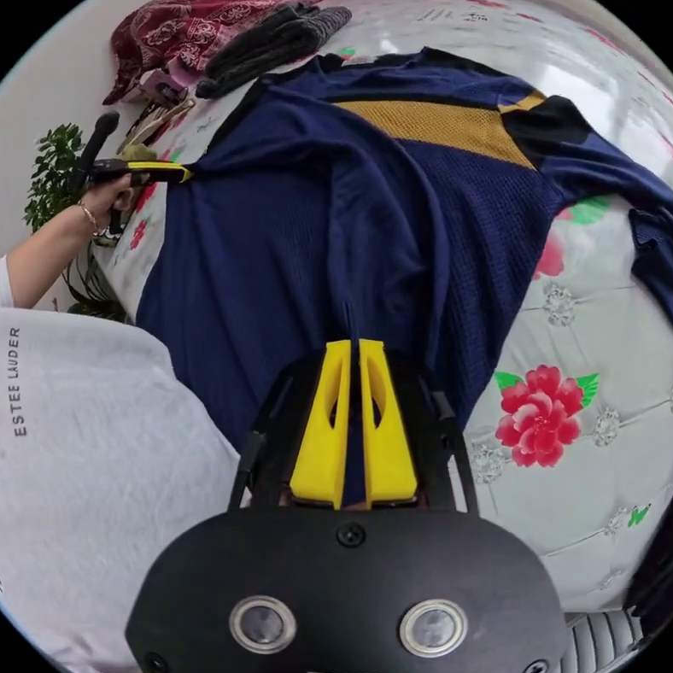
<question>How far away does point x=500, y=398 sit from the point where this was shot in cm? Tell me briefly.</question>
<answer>Close to 18.5 cm.</answer>
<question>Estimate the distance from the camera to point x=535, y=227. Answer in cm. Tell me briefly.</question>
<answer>17.1 cm, roughly.</answer>
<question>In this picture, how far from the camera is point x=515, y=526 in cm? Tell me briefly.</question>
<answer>15.5 cm from the camera.</answer>
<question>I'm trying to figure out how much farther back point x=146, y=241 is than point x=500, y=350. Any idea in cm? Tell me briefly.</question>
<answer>Roughly 31.1 cm farther from the camera.</answer>
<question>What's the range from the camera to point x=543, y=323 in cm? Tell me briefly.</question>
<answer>Looks like 17.5 cm.</answer>
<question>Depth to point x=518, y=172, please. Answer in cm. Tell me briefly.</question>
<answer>Roughly 18.0 cm.</answer>
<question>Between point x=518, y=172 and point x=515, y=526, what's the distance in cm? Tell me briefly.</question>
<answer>Roughly 37.7 cm in a straight line.</answer>
